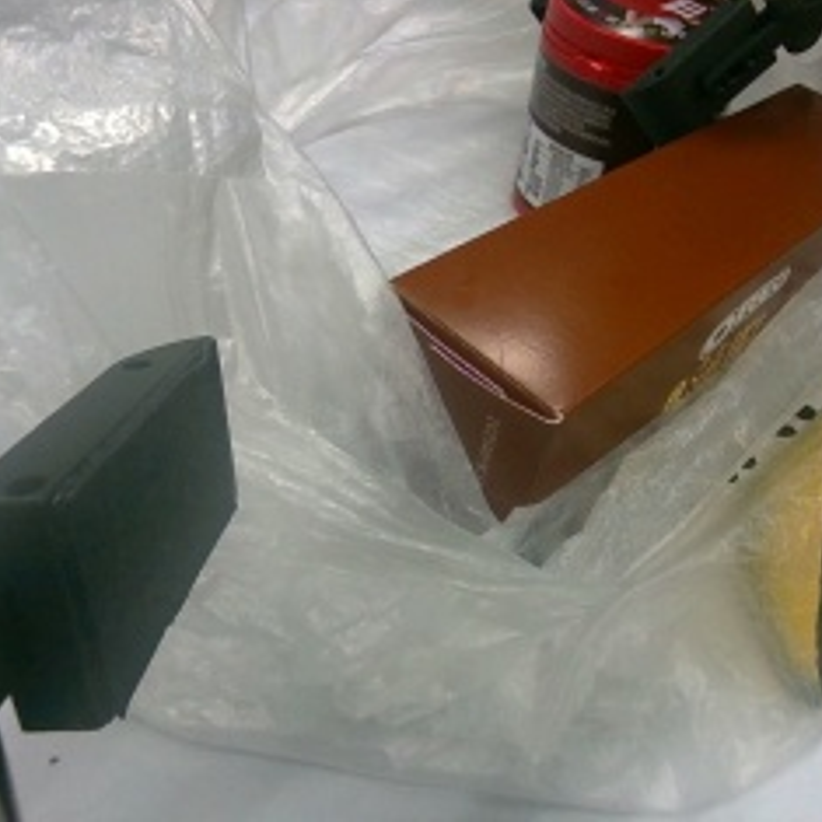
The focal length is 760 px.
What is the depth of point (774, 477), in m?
0.161
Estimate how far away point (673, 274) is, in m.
0.171
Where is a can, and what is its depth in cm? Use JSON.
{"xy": [613, 22], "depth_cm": 21.9}
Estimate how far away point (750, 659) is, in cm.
16.2
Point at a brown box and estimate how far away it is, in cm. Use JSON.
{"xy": [599, 306], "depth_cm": 16.0}
